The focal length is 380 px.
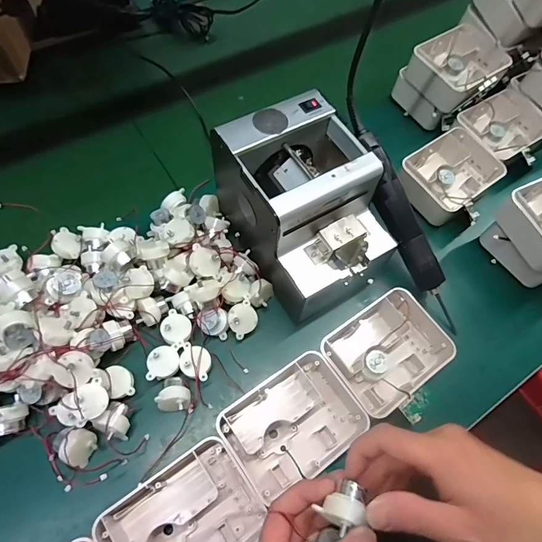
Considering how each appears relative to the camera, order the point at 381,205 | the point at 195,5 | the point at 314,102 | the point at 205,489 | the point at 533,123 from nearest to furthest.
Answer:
the point at 205,489 → the point at 314,102 → the point at 381,205 → the point at 533,123 → the point at 195,5

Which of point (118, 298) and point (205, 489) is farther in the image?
point (118, 298)

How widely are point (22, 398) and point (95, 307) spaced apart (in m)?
0.110

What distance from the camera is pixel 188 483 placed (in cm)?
35.4

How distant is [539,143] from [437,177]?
0.231 meters

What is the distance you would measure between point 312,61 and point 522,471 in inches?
25.47

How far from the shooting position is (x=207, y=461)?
0.368m

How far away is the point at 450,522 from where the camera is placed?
0.696 ft

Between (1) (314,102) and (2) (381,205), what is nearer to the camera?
(1) (314,102)

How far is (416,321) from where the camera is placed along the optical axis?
44.1 cm

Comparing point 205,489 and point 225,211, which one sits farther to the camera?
point 225,211

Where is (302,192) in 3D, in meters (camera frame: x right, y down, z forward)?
(0.029, -0.071, 0.350)

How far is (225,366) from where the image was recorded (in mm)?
415

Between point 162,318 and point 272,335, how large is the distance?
0.409ft

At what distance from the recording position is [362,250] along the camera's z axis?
39.2cm

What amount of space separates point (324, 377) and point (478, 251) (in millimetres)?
277

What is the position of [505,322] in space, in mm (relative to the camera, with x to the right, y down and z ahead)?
(299, 65, 467)

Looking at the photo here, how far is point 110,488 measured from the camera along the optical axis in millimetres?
361

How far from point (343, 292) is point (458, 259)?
0.195m

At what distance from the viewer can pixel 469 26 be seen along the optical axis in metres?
0.569

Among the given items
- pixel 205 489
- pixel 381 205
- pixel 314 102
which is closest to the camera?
pixel 205 489

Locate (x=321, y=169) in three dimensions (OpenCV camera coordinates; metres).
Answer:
(0.061, -0.120, 0.458)

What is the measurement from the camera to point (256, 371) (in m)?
0.418
